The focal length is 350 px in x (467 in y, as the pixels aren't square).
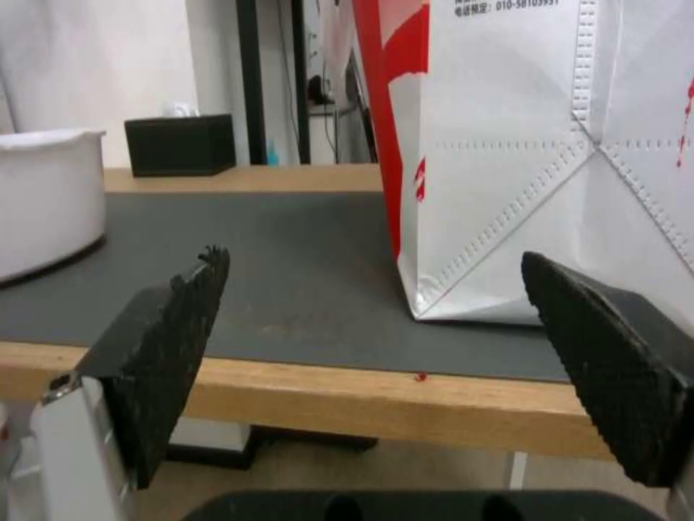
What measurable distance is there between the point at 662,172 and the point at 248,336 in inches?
11.32

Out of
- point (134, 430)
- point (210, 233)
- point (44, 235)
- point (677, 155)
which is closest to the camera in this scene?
point (134, 430)

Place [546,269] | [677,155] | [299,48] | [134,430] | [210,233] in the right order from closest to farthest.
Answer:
[134,430]
[546,269]
[677,155]
[210,233]
[299,48]

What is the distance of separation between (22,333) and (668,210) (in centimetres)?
48.6

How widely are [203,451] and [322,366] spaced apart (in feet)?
3.794

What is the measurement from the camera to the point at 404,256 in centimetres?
27.6

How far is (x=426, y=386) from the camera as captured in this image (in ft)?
0.747

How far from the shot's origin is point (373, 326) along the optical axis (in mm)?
278

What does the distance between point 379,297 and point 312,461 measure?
101.1 cm

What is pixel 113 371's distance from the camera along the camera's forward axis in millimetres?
71

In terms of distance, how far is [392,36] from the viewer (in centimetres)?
24.7

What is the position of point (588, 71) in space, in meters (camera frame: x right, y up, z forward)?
(0.144, 0.084, 0.208)

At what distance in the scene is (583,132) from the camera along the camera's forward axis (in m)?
0.215

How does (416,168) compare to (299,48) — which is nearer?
(416,168)

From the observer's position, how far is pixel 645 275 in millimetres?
224

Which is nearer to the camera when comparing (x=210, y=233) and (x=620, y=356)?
(x=620, y=356)

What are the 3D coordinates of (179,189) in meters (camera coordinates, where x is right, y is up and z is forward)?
(-0.330, 0.102, 0.689)

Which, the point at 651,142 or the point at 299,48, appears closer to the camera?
the point at 651,142

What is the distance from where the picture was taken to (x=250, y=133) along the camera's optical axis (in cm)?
102.8

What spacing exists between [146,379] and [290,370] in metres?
0.173

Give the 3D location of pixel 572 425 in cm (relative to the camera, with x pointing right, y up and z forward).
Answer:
(13.5, -7.5, 21.0)

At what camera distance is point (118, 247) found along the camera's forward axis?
0.448 meters

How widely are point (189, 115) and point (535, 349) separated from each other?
819mm
